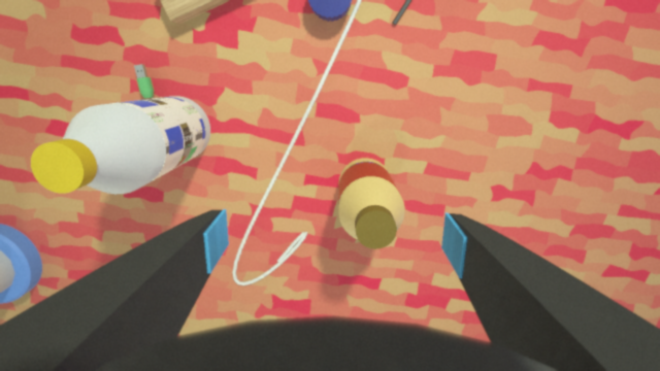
I'm trying to figure out if the bottle seen at (369, 203) or the plug seen at (143, 81) is closer to the camera. Which? Tell me briefly.
Closer: the bottle
Camera-to-spot at pixel (8, 207) range? Tell me briefly.
Roughly 16.1 inches.
What distance separates the spot at pixel (183, 55) from the camera? Tell me briefly.
Depth: 14.2 inches.
